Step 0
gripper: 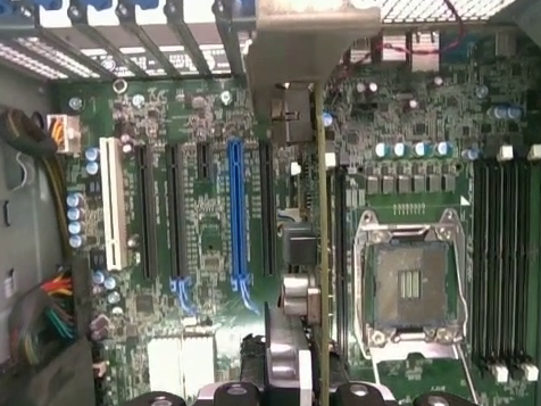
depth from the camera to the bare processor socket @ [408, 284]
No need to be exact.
12 inches.

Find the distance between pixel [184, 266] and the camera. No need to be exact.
12 inches.

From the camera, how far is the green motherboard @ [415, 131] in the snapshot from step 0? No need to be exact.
12 inches.

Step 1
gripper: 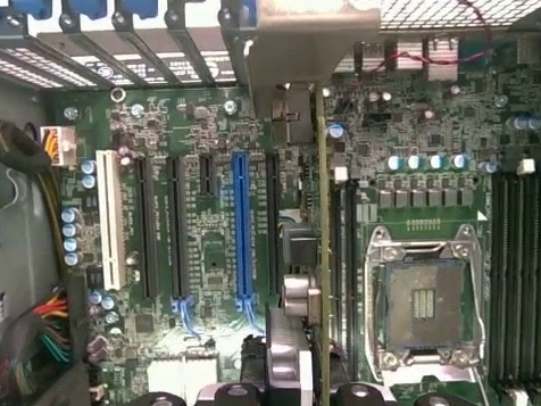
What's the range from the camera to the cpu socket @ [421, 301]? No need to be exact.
11 inches.

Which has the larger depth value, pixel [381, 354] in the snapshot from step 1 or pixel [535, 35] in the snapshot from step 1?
Pixel [381, 354] in the snapshot from step 1.

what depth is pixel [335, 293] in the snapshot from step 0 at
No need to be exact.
12 inches.

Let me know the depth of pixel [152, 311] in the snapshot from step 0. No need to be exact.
12 inches.

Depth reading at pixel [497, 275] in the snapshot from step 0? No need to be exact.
12 inches.

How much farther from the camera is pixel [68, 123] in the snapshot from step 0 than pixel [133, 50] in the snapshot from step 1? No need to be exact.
3 inches.

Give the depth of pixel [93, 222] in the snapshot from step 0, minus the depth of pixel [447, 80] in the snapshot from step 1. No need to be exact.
2 inches.

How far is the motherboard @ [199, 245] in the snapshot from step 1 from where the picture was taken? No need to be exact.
11 inches.

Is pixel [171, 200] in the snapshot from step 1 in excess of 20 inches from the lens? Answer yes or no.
No.

